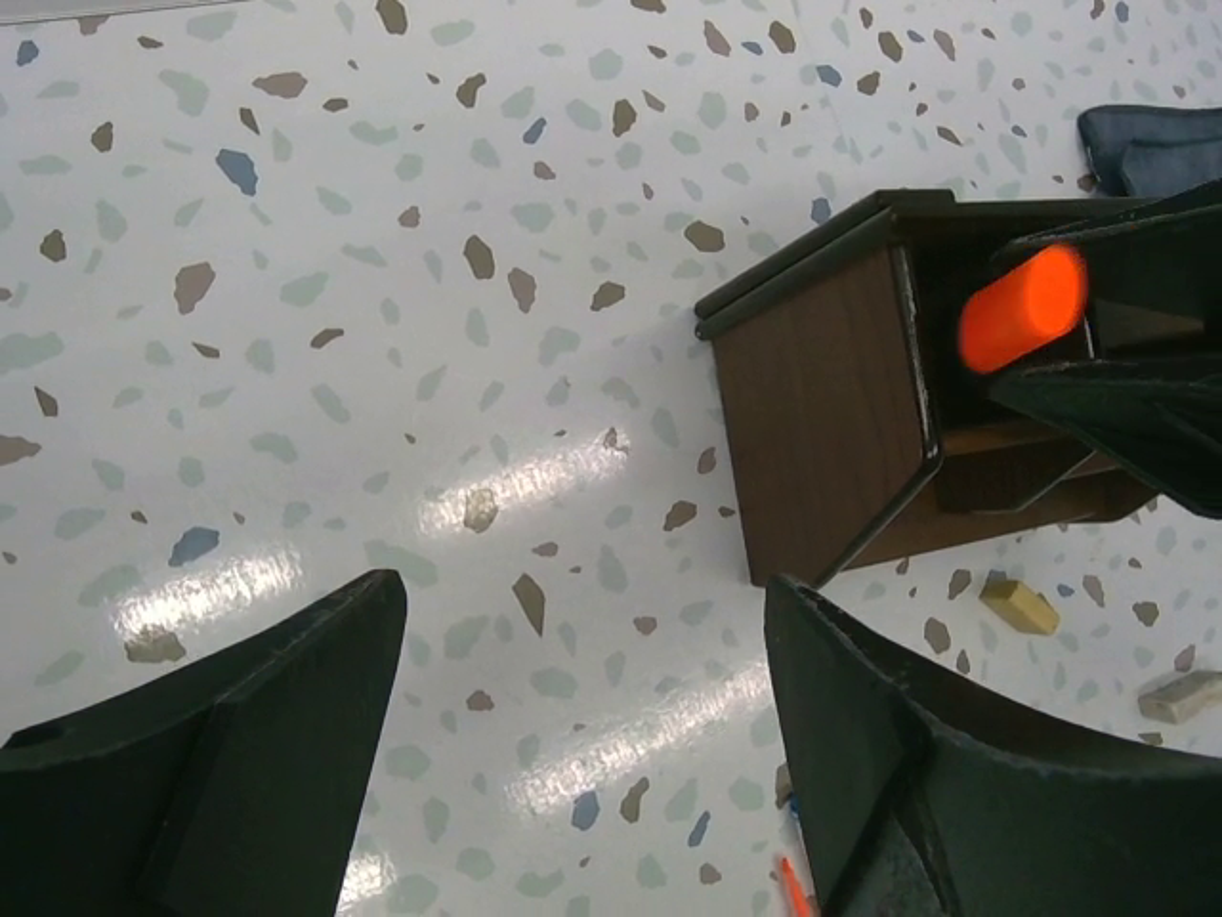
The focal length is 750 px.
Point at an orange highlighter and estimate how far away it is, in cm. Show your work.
Location: (1033, 306)
Endpoints: (1002, 278), (1044, 344)
Size in the image = sqrt((1044 - 1002)**2 + (344 - 278)**2) = 78 px
Actual size ~ 2.2 cm
Depth = focal length * actual size / size in the image = 750 * 2.2 / 78 = 21.2 cm
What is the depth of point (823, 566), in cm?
29.3
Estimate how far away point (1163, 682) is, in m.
0.423
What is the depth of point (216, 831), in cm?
7.8
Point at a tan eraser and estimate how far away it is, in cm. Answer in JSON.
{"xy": [1024, 610], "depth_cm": 37.4}
